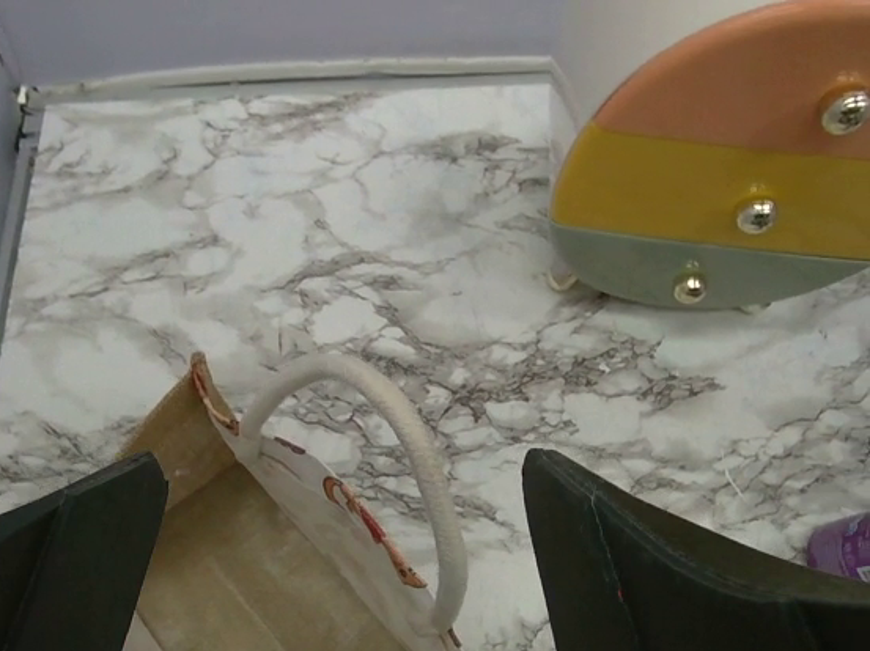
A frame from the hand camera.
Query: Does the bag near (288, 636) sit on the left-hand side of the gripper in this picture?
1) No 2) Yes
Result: 2
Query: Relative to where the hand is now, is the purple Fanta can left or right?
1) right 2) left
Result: 1
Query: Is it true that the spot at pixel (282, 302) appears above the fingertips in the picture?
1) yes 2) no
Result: 1
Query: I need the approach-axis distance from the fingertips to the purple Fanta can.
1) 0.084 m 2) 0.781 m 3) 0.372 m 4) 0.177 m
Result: 1
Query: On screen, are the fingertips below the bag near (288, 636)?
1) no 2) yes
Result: 1
